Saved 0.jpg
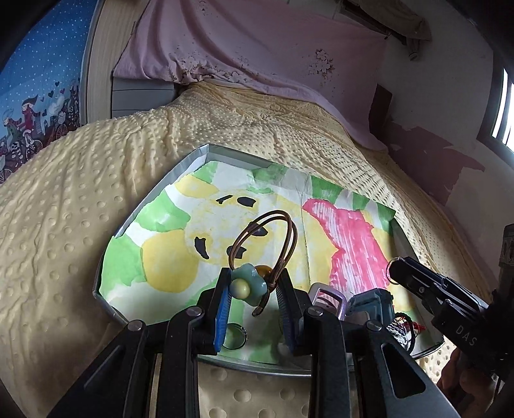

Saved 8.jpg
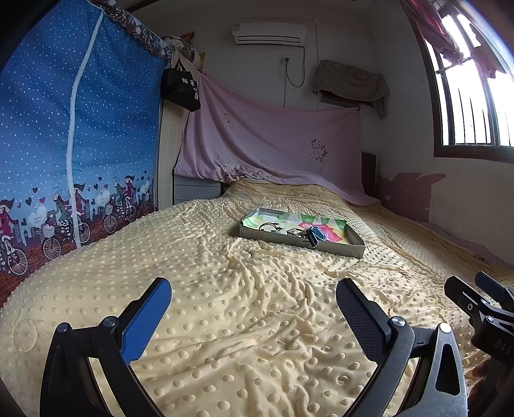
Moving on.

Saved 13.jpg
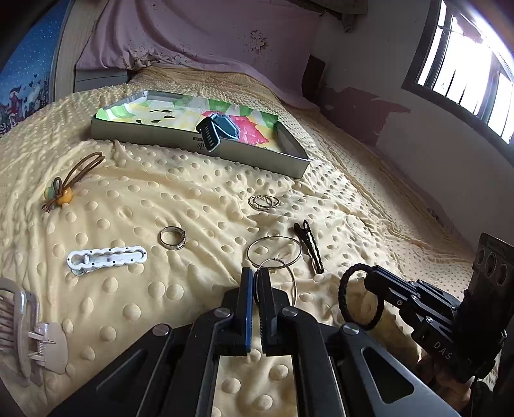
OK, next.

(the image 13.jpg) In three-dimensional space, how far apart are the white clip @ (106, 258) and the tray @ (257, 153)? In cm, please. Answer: approximately 22.4 centimeters
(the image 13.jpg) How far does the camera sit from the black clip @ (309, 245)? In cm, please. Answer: approximately 17.8 centimeters
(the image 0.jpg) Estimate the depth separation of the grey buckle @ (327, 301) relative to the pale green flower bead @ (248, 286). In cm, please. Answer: approximately 3.3 centimeters
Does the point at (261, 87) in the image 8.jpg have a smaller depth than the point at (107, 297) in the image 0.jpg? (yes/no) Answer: no
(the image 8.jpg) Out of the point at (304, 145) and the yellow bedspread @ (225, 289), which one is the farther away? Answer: the point at (304, 145)
